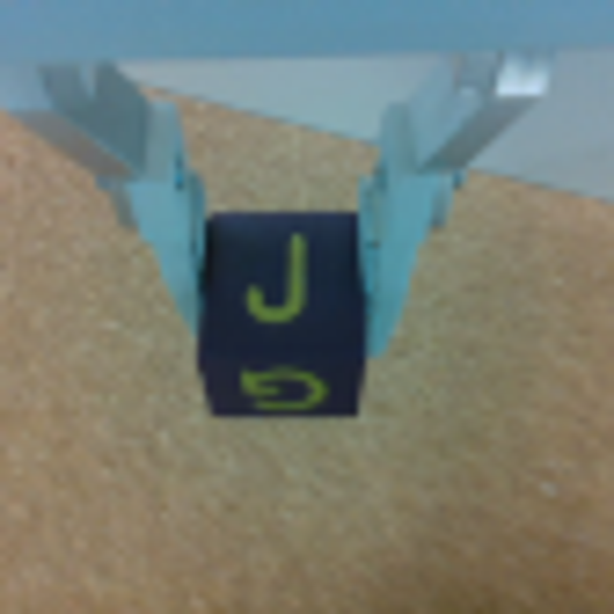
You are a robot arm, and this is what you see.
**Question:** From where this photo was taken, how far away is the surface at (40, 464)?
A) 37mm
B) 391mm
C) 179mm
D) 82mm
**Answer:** B

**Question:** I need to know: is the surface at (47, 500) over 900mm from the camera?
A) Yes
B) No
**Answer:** B

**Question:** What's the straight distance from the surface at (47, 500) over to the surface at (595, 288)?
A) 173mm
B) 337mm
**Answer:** B

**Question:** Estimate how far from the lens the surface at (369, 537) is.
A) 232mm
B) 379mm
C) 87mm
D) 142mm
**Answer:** B

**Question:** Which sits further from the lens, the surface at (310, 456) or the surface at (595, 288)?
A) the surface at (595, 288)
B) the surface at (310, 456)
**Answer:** A

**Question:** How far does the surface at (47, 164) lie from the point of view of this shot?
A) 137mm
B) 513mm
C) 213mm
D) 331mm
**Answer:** B

